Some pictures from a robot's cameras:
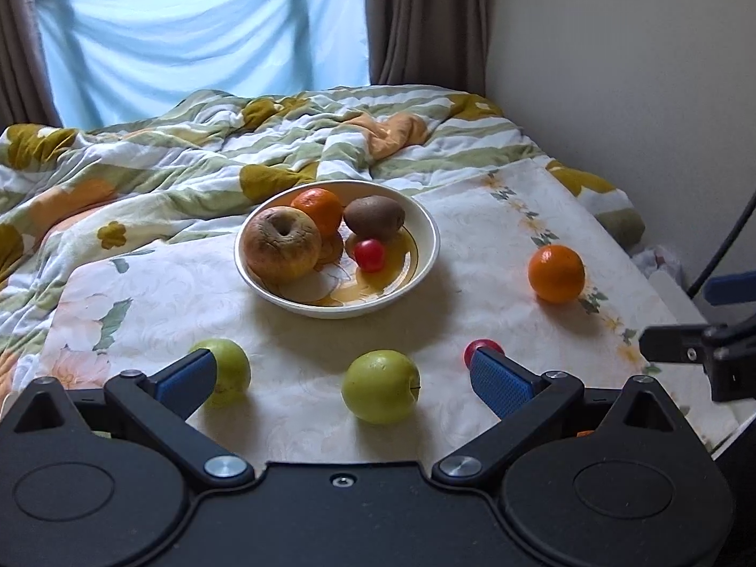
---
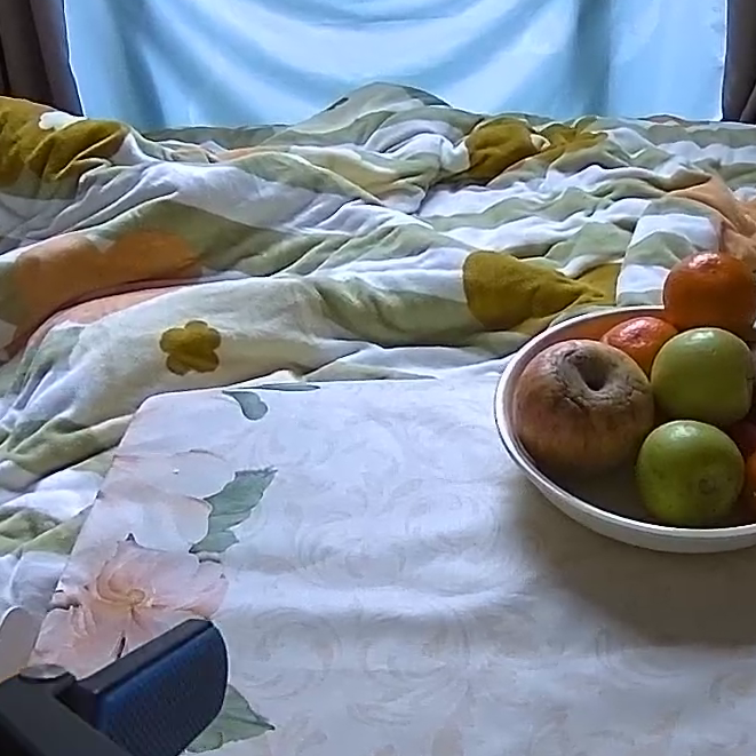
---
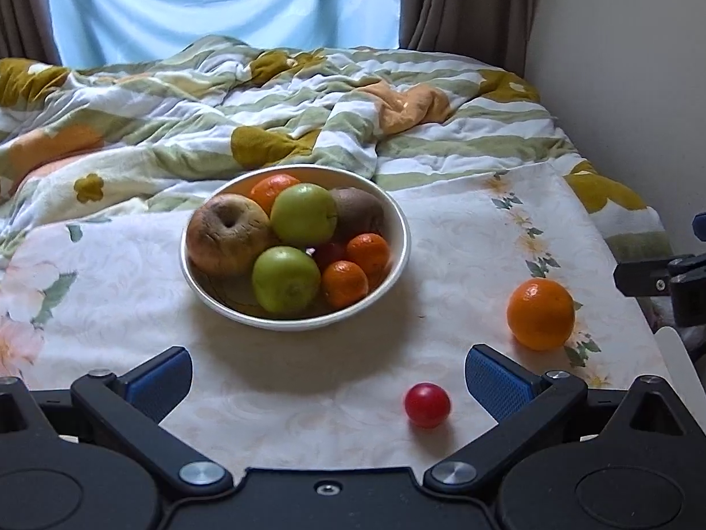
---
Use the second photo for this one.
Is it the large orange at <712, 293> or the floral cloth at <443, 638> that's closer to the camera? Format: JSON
{"answer": "floral cloth"}
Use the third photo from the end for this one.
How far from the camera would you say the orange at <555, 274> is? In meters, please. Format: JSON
{"answer_m": 0.316}
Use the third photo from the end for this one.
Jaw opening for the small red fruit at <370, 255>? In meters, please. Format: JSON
{"answer_m": 0.031}
